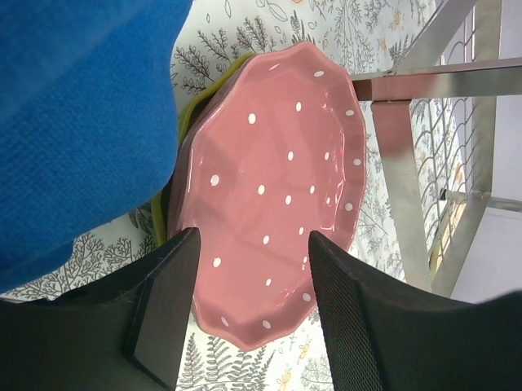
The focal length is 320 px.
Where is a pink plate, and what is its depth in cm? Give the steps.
Location: (271, 171)
Edges: (195, 315), (340, 68)
Size in pixels = √((340 − 195)² + (315 − 68)²) = 286 px
Physical size ≈ 18.2 cm
Distance from the camera = focal length × physical size / size in pixels = 320 × 18.2 / 286 = 20.4 cm
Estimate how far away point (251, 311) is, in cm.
21.8
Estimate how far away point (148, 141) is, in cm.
6.1
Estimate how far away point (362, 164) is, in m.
0.270
